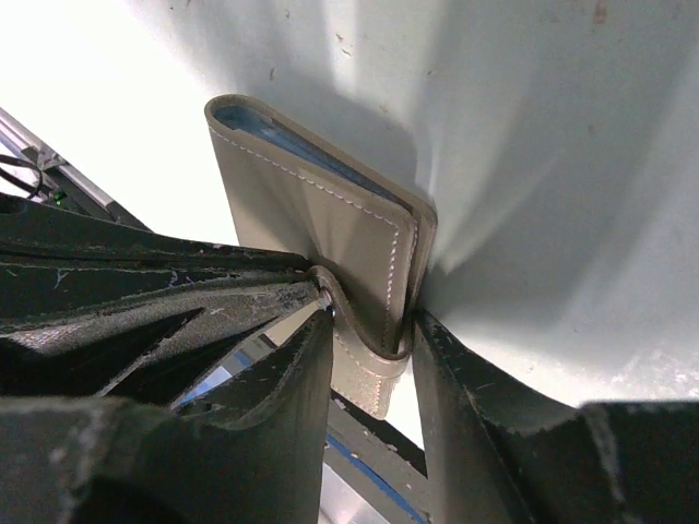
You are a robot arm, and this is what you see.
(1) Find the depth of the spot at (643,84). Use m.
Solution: Estimated at 0.064 m.
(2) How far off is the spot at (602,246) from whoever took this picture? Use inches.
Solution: About 3.3 in from the camera.
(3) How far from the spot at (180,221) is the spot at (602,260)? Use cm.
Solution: The distance is about 22.5 cm.
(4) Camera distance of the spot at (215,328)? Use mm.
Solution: Roughly 138 mm.
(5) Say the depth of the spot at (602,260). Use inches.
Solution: Somewhere near 3.4 in.
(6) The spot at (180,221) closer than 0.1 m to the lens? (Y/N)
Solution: N
